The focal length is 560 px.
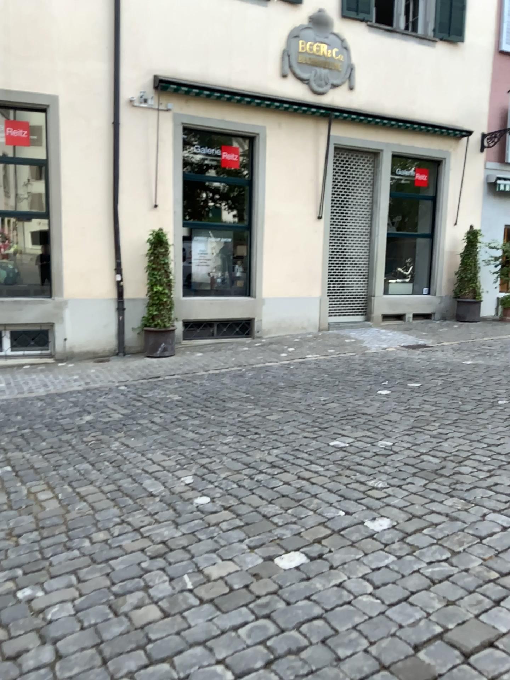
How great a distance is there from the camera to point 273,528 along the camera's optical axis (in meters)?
3.03

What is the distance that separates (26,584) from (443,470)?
2.59 m

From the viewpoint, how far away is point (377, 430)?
15.6 feet

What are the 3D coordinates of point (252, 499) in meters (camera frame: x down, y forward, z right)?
(0.99, 3.45, -0.02)

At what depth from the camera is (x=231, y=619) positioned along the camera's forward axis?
226cm

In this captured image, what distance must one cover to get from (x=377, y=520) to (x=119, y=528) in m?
1.43

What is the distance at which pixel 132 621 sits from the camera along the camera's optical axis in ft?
7.50

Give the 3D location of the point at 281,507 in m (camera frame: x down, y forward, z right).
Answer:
(1.00, 3.31, 0.15)

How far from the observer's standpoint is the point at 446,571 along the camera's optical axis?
2.51m

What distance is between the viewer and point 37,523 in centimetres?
331

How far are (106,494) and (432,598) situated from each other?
2.21 meters

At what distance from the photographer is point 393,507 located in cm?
320

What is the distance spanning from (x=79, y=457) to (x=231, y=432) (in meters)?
1.28

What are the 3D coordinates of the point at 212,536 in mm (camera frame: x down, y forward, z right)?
(1057, 2990, -232)

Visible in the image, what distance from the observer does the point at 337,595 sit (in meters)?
2.38

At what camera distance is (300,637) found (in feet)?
6.97
